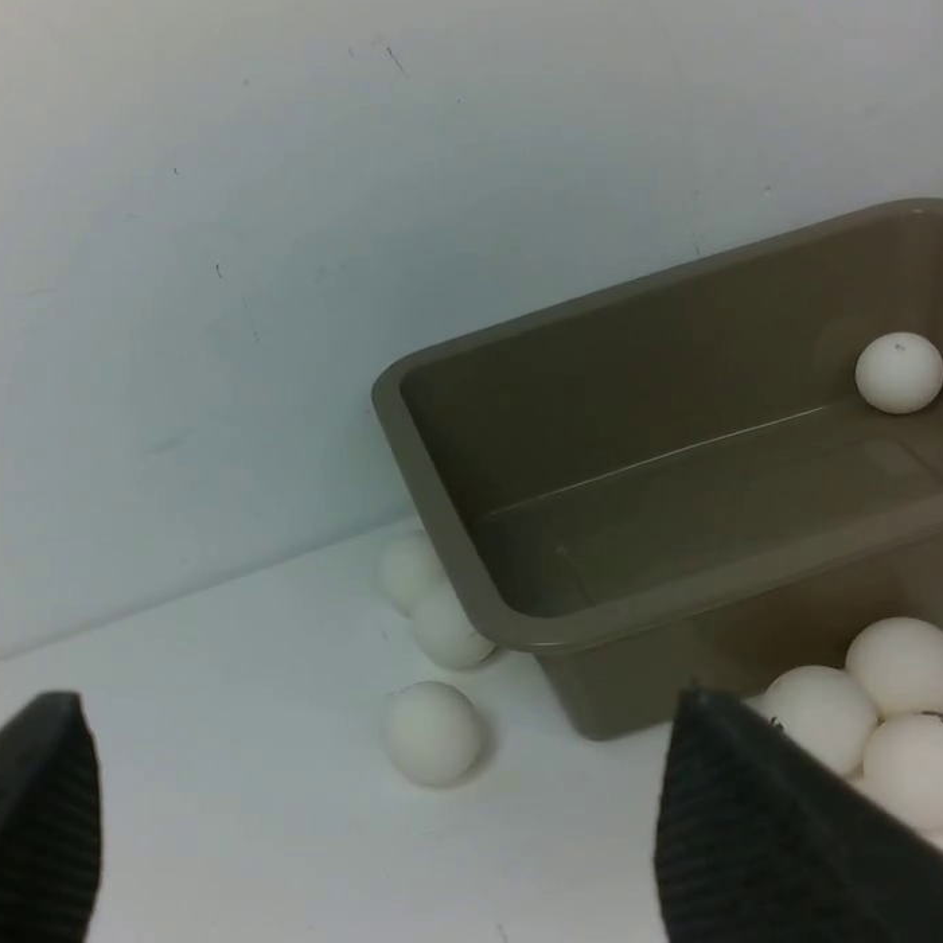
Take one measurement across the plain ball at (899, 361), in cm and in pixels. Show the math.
Physical size ≈ 4.1 cm
Edges: (899, 332), (899, 413)
Apparent size = 413 - 332 = 81 px
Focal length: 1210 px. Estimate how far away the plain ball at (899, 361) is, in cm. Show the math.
Depth = focal length * physical size / apparent size = 1210 * 4.1 / 81 = 61.2 cm
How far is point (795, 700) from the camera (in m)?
0.455
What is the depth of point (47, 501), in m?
0.614
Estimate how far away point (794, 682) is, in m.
0.461
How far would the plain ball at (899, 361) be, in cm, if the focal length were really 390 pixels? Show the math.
Depth = focal length * physical size / apparent size = 390 * 4.1 / 81 = 19.7 cm
